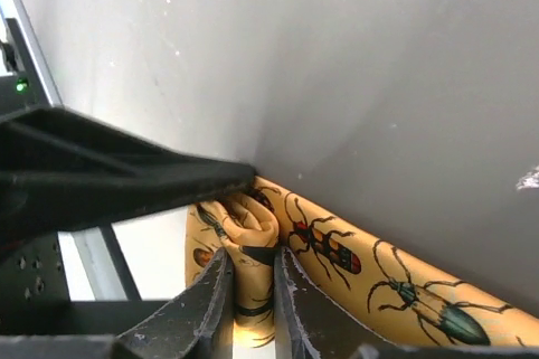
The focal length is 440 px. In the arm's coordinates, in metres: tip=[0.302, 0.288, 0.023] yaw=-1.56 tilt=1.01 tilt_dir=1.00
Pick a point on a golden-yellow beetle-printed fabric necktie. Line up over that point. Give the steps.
Golden-yellow beetle-printed fabric necktie: pixel (415, 304)
Where the gripper would land: (280, 247)
Error right in the picture ~ 0.060 m
Error up in the picture ~ 0.016 m (measured parallel to the ground, though from here the point appears below the landing spot)
Picture right, in the arm's axes = (cos(yaw), sin(yaw)) = (cos(-1.56), sin(-1.56)) = (0.011, -1.000)
Picture up, in the arm's axes = (-sin(yaw), cos(yaw)) = (1.000, 0.011)
Move = error right * picture right + error up * picture up = 0.060 * (0.011, -1.000) + 0.016 * (1.000, 0.011) = (0.017, -0.060) m
Target = tip + move = (0.302, 0.288) + (0.017, -0.060) = (0.319, 0.228) m
Distance to move = sqrt(0.017**2 + (-0.060)**2) = 0.062 m
Lined up to begin with (within 0.02 m)? 0.062 >= 0.02, so no
